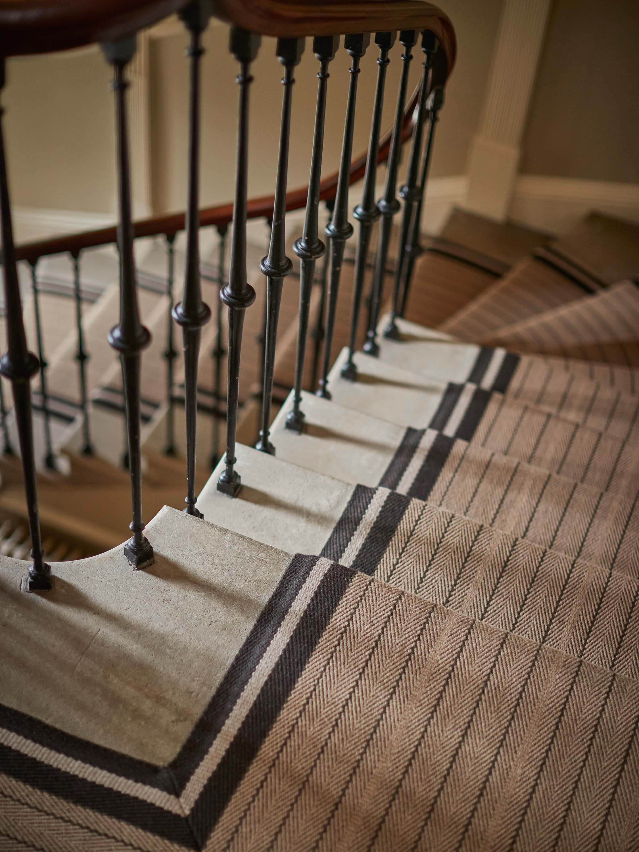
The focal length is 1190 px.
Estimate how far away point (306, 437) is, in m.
2.431
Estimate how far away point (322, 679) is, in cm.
174.1
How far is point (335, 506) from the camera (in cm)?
212.7
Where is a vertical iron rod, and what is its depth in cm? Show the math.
Location: (128, 321)
Endpoints: (119, 40), (136, 568)
Apparent span = sqrt((136 - 119)**2 + (568 - 40)**2) = 528 px
Real span ~ 75.0 cm
Distance from the camera = focal length * real span / apparent span = 1190 * 75.0 / 528 = 169.0 cm
